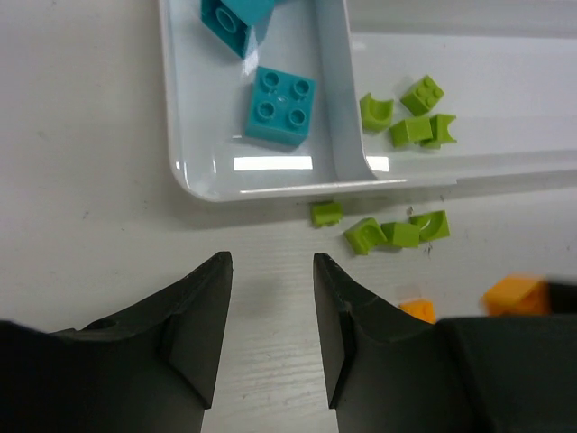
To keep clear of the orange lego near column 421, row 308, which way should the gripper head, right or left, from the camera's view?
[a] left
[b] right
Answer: a
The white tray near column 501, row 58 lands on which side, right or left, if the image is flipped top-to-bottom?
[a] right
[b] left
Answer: a
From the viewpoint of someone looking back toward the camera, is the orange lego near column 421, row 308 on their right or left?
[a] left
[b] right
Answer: a
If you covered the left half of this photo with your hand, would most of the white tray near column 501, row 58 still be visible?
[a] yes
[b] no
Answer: a
